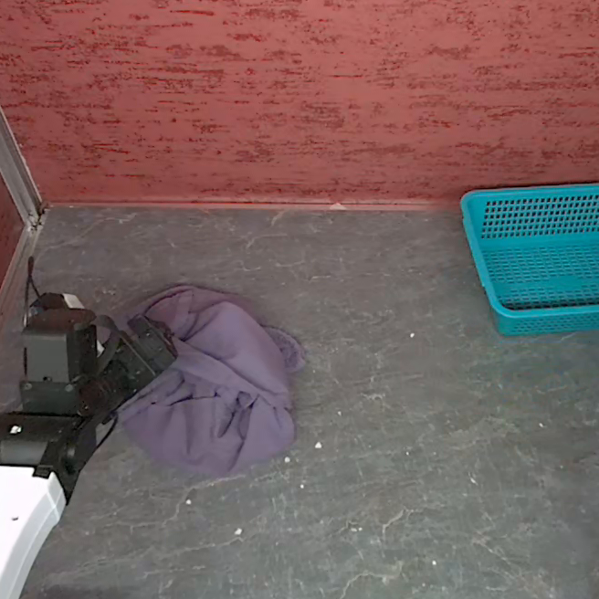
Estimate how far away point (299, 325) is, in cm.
107.5
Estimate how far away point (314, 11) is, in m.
0.961
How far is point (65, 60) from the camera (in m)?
1.032
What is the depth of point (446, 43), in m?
1.000
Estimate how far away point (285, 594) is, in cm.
81.8
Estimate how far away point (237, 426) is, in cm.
91.8
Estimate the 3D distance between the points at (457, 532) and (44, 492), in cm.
55.4
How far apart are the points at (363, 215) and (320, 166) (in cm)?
12.4
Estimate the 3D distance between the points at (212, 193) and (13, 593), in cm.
86.8
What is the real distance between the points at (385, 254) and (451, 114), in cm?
26.3
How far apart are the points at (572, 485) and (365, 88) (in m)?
0.667
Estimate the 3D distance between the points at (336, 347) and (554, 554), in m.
0.419
